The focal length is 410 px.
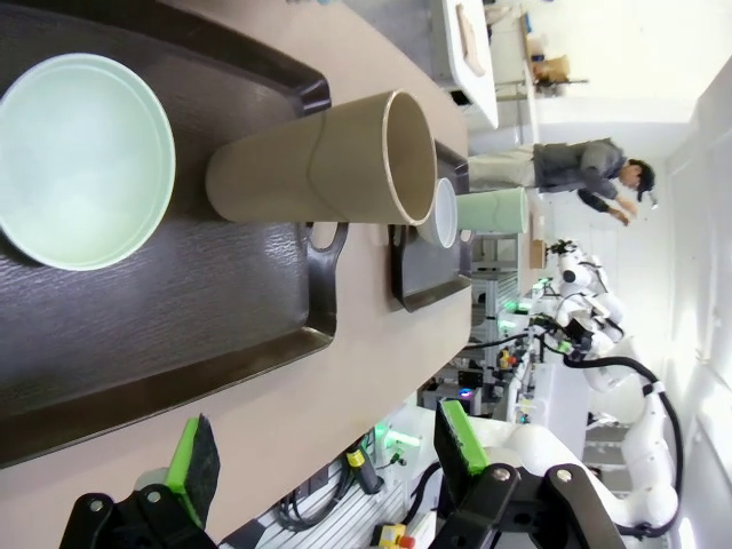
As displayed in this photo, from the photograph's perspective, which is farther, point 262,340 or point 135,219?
point 262,340

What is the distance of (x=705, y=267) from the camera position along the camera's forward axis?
124.91 inches

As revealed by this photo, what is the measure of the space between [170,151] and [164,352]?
0.476 feet

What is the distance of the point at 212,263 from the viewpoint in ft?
1.04

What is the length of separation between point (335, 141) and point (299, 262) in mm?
199

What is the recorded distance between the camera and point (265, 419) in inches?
15.08

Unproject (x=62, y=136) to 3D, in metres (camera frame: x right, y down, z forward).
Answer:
(-0.172, -0.085, 0.189)

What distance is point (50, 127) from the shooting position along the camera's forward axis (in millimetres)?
179

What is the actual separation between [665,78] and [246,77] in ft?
18.62

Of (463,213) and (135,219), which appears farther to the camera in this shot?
(463,213)

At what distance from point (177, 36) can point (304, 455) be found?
0.43 m

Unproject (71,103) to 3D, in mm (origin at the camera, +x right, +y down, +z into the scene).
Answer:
(-162, -101, 180)

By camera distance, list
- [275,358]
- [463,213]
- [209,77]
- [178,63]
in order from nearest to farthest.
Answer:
[178,63] → [209,77] → [275,358] → [463,213]

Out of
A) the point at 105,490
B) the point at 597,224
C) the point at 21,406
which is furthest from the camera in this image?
the point at 597,224

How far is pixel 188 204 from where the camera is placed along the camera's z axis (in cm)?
29.4

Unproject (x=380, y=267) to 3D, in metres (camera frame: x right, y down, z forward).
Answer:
(0.032, -0.022, 0.582)

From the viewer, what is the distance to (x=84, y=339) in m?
0.22

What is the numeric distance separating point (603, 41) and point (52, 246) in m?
5.93

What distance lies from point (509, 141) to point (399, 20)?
1664 millimetres

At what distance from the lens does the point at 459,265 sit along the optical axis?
35.67 inches

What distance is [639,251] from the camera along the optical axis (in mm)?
4526

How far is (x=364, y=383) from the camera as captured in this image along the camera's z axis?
0.55 meters

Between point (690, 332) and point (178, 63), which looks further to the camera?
point (690, 332)
